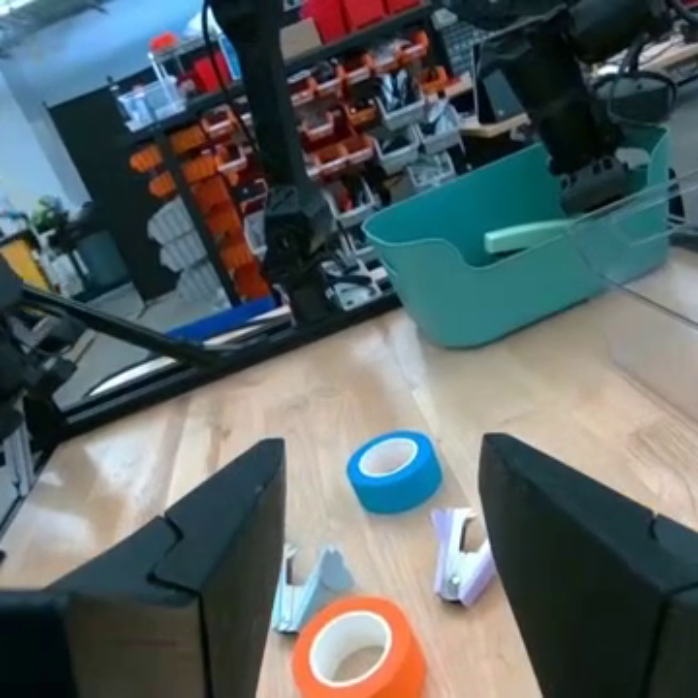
To bring the tool in line with the blue tape roll, nudge it right.
The gap between the jaw tips and the orange tape is about 24.4 cm.
The fingertips would come level with the blue tape roll after a forward move of 30.1 cm.
As shown by the wrist cam, the gripper reaches the blue tape roll in aim by moving down.
